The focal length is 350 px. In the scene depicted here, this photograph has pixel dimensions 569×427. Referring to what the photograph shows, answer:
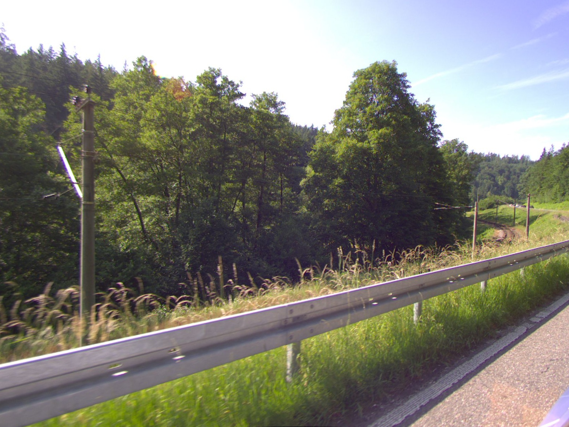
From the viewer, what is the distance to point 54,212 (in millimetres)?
23837

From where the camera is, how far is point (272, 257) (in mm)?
33192

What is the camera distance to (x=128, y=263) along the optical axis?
23.9m

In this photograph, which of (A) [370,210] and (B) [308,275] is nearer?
(B) [308,275]

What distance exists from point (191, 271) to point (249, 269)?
16.8 ft

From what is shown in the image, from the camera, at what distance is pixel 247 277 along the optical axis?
3077 centimetres

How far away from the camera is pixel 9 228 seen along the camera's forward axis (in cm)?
2281

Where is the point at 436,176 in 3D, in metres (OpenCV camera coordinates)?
(24.81, -5.80, 56.15)

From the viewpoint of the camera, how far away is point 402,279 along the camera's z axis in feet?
91.9

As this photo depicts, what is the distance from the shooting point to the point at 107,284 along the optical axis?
74.6 ft

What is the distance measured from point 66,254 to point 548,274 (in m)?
26.4

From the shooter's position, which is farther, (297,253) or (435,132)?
(435,132)

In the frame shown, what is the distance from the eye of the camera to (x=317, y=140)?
4705cm

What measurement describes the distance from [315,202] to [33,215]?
27.6 meters

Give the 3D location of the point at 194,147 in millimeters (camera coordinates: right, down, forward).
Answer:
(-7670, -5453, 30763)

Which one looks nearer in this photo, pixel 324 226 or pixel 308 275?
pixel 308 275

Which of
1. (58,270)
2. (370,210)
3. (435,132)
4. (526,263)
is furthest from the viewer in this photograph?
(435,132)

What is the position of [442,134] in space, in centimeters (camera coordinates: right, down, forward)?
(2768, -1330, 6034)

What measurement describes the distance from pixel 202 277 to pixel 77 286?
793 cm

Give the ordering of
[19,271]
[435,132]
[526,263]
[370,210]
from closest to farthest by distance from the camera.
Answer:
1. [526,263]
2. [19,271]
3. [370,210]
4. [435,132]

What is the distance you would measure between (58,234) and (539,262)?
25780 mm

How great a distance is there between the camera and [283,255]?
32409 millimetres

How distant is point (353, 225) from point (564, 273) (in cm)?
3540
